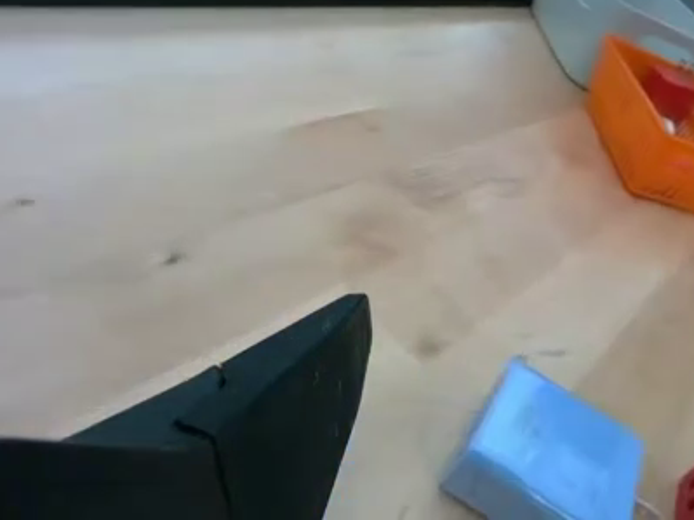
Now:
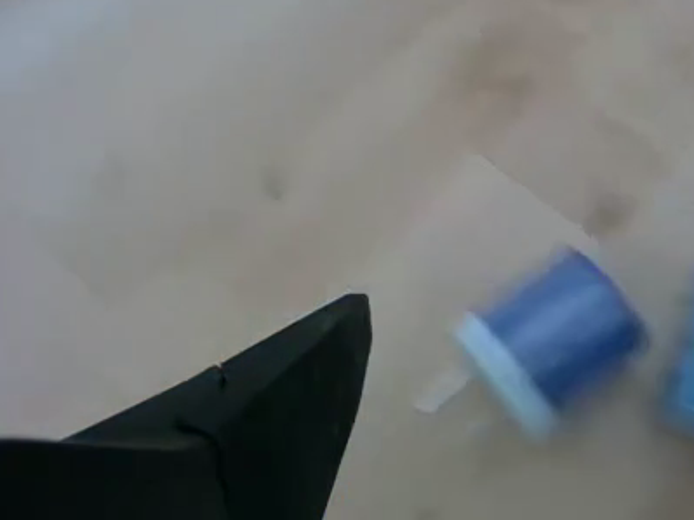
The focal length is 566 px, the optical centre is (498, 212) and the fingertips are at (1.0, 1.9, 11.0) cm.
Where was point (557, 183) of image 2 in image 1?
[396, 318]
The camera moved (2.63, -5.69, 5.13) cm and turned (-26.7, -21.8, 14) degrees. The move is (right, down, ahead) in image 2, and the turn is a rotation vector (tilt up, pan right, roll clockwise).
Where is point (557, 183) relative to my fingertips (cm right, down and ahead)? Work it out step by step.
In image 1: (396, 318)
Lens distortion: small
Without the rotation = (396, 318) rotated by (26.7, 21.8, -14) degrees = (612, 43)
Parallax in y = 43 - 183 = -140 px
Pixels from centre = 43 - 212 = -169 px
Depth = (focal length · move down - pixels from centre · move ahead) / parallax = (566 · (-5.69) - (-169) · 5.13) / (-140) = (-3220.54 - (-866.97)) / (-140) = -2353.57 / (-140) = 16.8 cm
Right of the camera = (x - centre x) · depth / focal length = (557 - 498) · 16.8 / 566 = 1.8 cm
Down from the camera = (y - centre y) · depth / focal length = (183 - 212) · 16.8 / 566 = -0.9 cm
From the fingertips = (right, down, depth) - fingertips = (1.8, -0.9, 16.8) - (1.0, 1.9, 11.0) = (0.8, -2.8, 5.8) cm
Would closing now pinch that exact spot? no
